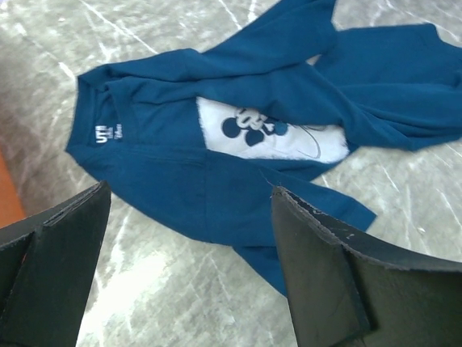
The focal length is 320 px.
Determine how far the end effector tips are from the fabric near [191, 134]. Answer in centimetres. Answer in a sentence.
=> The fabric near [191, 134] is located 25.1 centimetres from the end effector's fingertips.
